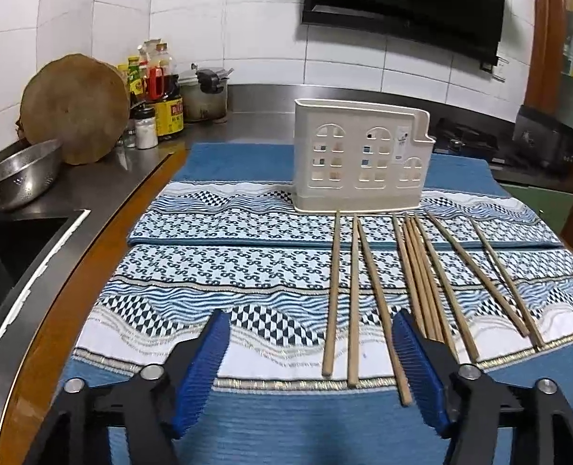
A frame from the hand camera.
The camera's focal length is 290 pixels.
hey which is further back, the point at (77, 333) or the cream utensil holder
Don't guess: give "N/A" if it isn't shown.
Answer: That's the cream utensil holder.
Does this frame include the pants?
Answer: Nope.
